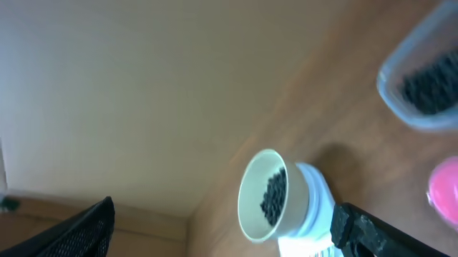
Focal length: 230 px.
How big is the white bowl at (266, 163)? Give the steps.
Real span: about 15.3 cm
Edges: (273, 150), (273, 238)
Apparent span = 238 - 150 = 88 px
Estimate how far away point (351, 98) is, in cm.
43.4
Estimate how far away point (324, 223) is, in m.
0.376
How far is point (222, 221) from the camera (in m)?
0.782
